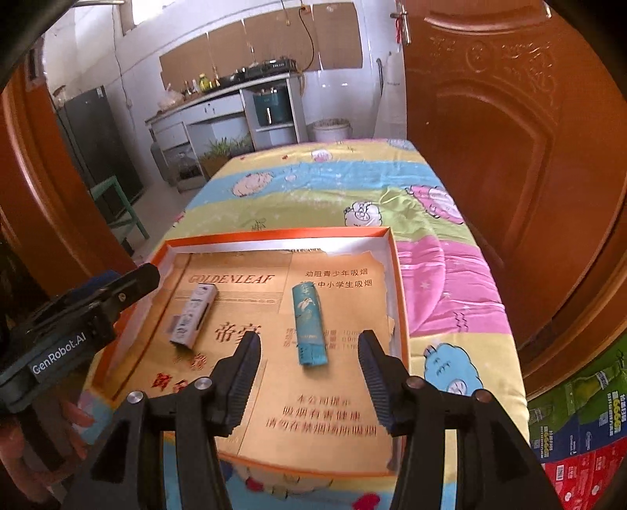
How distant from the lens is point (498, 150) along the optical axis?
0.39 m

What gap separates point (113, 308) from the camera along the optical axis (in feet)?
0.33

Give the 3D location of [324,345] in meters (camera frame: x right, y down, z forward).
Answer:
(0.010, 0.057, 0.188)

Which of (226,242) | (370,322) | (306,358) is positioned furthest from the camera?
(226,242)

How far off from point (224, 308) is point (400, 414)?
214 mm

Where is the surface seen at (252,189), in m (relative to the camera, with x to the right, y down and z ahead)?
(-0.111, -0.161, 0.428)

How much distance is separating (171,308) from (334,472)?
24.5cm

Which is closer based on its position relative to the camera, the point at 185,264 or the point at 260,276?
the point at 260,276

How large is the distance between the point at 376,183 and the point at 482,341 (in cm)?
29.6

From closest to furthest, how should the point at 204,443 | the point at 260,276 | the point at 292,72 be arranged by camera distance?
the point at 204,443 → the point at 260,276 → the point at 292,72

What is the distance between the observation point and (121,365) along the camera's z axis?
19.5 cm

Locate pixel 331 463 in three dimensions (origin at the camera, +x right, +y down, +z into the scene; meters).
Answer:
(0.014, 0.125, 0.122)

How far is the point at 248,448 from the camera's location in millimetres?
133

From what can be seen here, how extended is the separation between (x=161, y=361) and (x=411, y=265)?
284 mm

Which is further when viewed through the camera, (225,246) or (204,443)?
(225,246)

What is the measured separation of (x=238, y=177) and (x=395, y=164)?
335mm

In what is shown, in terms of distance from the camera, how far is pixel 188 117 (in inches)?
51.66

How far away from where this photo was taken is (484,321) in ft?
0.61

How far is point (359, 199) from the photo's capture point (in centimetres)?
34.2

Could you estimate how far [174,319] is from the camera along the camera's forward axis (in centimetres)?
24.0

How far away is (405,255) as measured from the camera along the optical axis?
255 millimetres

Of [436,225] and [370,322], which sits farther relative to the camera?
[436,225]

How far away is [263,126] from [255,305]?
172.0 cm
